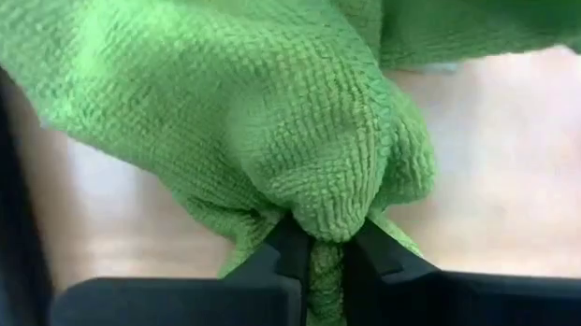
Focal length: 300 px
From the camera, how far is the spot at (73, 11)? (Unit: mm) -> 81
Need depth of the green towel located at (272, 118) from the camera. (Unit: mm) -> 78
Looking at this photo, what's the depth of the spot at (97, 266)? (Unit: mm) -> 109
